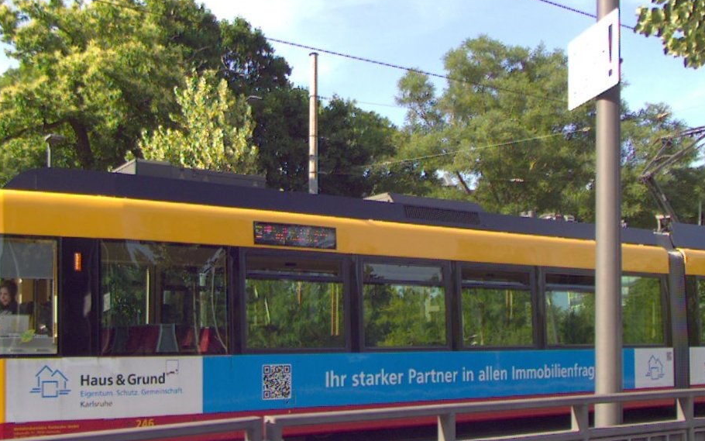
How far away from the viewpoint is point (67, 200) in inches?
318

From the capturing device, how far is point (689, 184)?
33.9 metres

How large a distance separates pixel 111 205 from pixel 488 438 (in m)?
6.02

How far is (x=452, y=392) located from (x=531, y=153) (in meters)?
20.9

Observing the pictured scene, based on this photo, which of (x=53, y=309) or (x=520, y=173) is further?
(x=520, y=173)

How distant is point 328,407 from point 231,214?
2.68 metres

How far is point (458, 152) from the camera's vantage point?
30785 millimetres

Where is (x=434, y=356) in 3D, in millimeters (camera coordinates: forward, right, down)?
(10879, 1138, 1847)

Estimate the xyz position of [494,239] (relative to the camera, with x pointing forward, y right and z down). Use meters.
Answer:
(11.91, 2.11, 0.29)

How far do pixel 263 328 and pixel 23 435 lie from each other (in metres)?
3.29

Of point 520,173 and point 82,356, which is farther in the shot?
point 520,173

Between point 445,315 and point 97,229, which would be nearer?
point 97,229

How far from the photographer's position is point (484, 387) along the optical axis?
37.4 feet

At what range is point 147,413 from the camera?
8173mm

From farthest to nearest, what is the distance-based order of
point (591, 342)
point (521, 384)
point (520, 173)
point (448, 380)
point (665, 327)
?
point (520, 173)
point (665, 327)
point (521, 384)
point (448, 380)
point (591, 342)

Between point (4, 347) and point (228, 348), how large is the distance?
2.55m

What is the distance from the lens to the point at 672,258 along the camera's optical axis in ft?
48.4

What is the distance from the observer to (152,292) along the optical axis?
36.1 ft

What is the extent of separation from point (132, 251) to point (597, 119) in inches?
331

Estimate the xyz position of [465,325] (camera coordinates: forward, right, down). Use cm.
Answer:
(1161, 167, 151)

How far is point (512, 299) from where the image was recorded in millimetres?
15576

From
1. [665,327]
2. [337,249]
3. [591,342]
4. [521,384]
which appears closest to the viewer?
[591,342]

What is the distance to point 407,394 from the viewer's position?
10.5m
